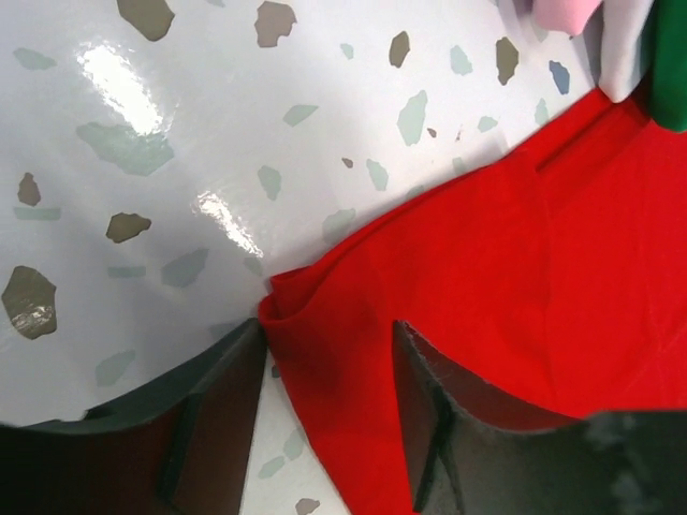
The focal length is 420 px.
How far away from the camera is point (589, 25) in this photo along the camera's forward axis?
203mm

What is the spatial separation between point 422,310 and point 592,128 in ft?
0.443

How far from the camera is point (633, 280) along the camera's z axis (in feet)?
0.863

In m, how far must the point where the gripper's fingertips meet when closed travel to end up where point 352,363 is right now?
0.026

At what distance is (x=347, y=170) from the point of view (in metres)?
0.158

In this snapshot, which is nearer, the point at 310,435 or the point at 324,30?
the point at 324,30

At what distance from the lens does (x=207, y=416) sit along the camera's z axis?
8.4cm

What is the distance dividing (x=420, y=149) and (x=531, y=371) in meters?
0.137

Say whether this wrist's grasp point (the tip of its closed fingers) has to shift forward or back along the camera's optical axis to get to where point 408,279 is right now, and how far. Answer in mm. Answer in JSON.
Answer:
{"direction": "forward", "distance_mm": 25}

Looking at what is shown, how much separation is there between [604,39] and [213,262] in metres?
0.207

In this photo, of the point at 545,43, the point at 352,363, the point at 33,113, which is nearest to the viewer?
the point at 33,113

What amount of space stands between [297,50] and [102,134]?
6.8cm

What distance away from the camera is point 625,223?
0.812ft

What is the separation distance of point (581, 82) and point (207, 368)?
0.224 meters

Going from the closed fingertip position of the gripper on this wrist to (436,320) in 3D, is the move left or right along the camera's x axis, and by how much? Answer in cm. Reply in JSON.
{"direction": "right", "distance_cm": 4.6}

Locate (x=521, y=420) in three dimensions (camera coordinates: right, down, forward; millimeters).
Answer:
(27, 25, 66)

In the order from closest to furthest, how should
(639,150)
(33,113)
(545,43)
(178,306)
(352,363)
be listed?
(33,113) → (178,306) → (352,363) → (545,43) → (639,150)

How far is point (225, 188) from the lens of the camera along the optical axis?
0.453ft

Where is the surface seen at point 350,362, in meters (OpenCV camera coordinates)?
(0.000, 0.040, 0.165)

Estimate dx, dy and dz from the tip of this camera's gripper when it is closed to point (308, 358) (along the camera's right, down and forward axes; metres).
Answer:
(-0.007, 0.012, 0.008)

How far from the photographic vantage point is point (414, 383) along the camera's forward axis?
0.099m

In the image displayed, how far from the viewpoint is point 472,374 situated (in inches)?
3.76

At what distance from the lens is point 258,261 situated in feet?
0.483

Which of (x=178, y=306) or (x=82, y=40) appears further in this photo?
(x=178, y=306)

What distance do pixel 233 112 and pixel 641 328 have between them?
288 millimetres

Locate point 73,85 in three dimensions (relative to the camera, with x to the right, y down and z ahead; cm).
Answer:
(-7.6, -4.8, 11.4)

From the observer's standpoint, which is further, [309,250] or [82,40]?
[309,250]
